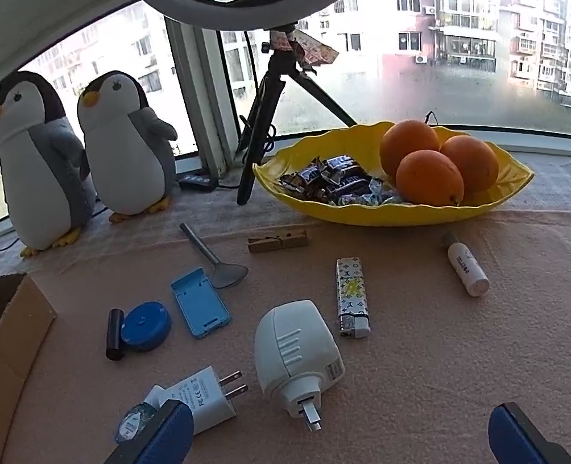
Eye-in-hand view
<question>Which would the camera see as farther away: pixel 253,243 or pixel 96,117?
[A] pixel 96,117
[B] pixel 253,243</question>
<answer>A</answer>
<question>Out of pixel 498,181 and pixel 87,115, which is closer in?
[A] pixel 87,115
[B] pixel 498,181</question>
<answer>B</answer>
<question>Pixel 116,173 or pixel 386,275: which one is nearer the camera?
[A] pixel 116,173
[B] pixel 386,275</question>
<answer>B</answer>
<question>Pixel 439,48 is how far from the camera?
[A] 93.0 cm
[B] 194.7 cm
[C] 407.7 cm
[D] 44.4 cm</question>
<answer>D</answer>
